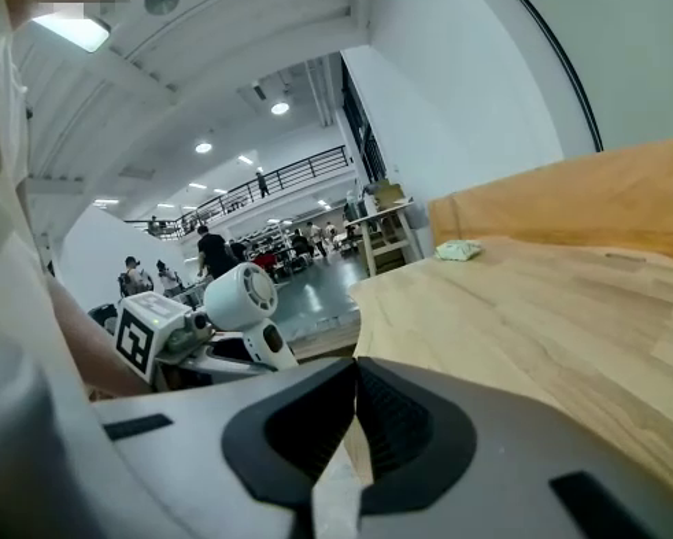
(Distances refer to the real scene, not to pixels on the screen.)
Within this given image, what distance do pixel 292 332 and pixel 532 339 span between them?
1.994 m

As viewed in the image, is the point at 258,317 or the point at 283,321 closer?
the point at 258,317

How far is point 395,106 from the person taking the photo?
1.516m

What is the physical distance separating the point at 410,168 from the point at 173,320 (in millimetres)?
2087

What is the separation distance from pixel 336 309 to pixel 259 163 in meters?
4.554

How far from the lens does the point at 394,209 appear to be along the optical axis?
1.636 metres

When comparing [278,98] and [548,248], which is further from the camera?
[278,98]

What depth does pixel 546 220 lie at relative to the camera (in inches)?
20.01

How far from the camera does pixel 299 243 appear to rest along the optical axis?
4806mm

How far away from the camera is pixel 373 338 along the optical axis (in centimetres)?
47.1

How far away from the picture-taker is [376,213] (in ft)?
5.548

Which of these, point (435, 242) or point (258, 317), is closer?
point (258, 317)

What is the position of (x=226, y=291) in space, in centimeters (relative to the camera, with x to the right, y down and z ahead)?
(-10.2, 2.1, 18.3)

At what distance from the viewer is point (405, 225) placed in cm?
165.5

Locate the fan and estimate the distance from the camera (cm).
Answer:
[241, 299], 18.1 cm

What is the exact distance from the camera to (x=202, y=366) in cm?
17.8

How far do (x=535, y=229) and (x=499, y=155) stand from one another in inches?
14.66

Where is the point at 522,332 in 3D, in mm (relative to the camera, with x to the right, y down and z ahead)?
(317, 115, 269)
